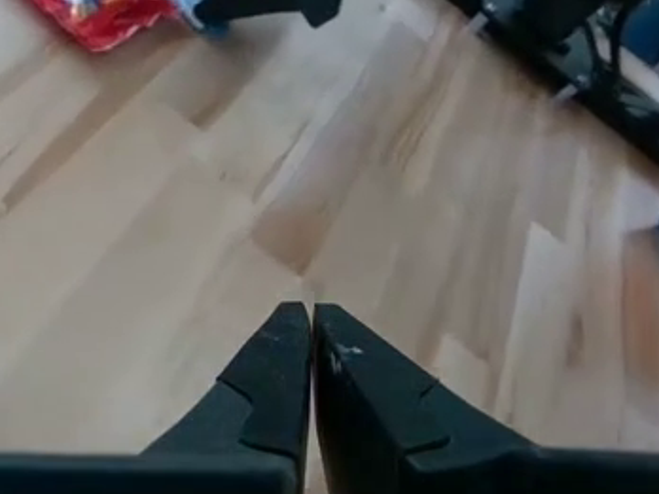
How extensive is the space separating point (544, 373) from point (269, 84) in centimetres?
25.0

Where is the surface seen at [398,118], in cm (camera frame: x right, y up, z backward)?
(4.9, 9.3, -45.0)

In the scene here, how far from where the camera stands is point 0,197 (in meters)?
0.261

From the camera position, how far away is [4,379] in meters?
0.228

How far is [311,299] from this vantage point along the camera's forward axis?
328mm

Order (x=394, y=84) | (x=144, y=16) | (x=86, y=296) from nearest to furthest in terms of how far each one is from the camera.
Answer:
(x=86, y=296), (x=144, y=16), (x=394, y=84)

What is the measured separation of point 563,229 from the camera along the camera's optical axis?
48.9 cm

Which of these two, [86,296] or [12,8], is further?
[12,8]

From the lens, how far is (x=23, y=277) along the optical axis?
0.250 m

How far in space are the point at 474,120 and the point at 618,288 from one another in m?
0.167

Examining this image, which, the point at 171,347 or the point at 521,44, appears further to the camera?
the point at 521,44

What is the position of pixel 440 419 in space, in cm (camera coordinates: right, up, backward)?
(1.2, -1.9, -6.8)

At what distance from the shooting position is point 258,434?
0.062 meters

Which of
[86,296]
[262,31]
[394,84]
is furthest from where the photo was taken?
[394,84]

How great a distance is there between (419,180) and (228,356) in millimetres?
202

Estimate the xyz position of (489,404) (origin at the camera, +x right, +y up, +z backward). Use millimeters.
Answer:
(88, -88, -359)

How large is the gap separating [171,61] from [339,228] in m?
0.142

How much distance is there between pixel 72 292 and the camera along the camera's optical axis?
0.851 feet

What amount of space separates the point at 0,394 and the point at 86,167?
0.387 ft

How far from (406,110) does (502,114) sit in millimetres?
114

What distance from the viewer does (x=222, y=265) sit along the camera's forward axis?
1.012 feet

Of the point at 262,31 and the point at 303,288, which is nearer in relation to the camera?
the point at 303,288

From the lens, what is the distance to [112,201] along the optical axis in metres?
0.291
